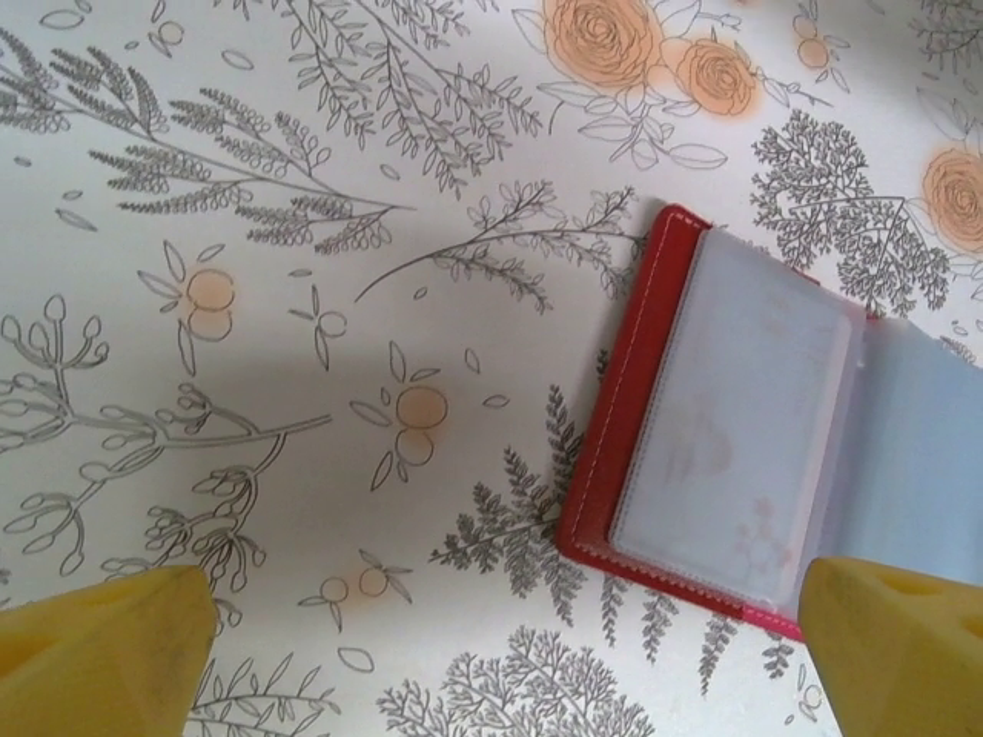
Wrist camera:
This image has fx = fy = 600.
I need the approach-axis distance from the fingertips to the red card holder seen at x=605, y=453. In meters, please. 0.064 meters
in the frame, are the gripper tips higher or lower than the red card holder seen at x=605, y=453 lower
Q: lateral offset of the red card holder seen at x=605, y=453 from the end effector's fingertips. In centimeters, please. 2.7 centimeters right
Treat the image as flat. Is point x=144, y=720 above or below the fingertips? below
